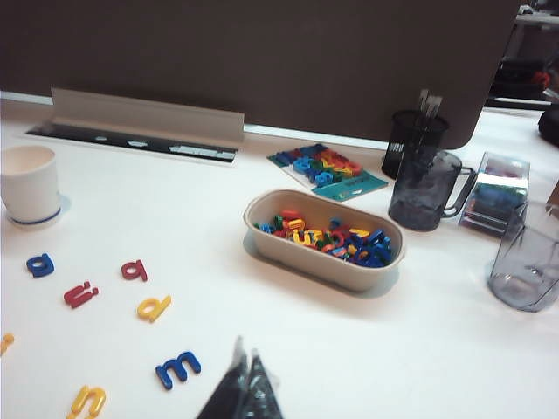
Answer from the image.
Which of the point at (x=146, y=86) or the point at (x=337, y=292) is the shorter distance from the camera?
The point at (x=337, y=292).
Checking: how far is the point at (x=316, y=221) from my camera right now (m)?
Approximately 0.520 meters.
The point at (x=543, y=16) and the point at (x=238, y=396): which one is nearer to the camera?
The point at (x=238, y=396).
Quick sanity check: the point at (x=504, y=326) more than 0.7 meters out from the camera? Write 1 for yes and 0 for no.
0
Please tell me the depth of the point at (x=482, y=274) as seen from the camera. In m, please.
Approximately 0.488 meters.
